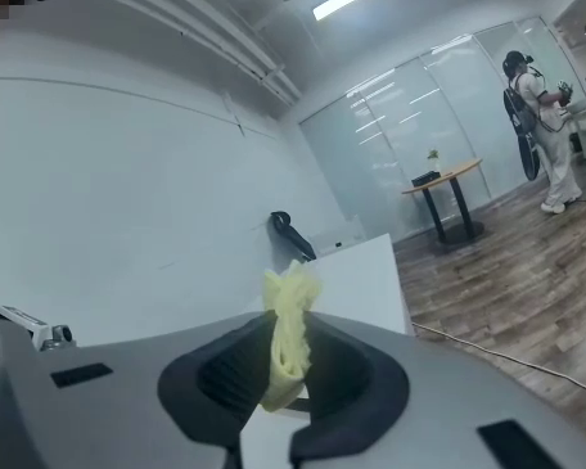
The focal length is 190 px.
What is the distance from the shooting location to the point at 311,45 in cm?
218.6

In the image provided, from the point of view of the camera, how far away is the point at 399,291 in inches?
16.53

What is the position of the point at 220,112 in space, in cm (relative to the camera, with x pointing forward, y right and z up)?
(157.8, -70.0, 115.4)

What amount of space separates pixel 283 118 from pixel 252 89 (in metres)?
0.67

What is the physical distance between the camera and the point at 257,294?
1.23 meters

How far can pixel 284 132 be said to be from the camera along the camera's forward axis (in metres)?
2.82

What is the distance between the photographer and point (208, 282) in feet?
3.19

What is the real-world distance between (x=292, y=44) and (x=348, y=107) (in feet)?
4.29

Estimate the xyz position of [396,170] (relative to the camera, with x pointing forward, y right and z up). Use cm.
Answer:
(239.0, 142.9, 86.5)

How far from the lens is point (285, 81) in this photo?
6.842ft

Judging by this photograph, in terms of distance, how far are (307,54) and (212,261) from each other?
130.19 inches

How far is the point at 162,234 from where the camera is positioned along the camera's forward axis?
846 mm

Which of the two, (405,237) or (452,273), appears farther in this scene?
(405,237)

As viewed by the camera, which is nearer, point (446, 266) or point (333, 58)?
point (446, 266)

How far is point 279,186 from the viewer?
2.01 meters

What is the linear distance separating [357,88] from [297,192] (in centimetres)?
181.1

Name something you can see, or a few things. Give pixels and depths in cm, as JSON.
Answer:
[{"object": "cloth", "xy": [287, 332], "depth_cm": 9.2}]

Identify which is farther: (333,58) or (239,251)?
(333,58)
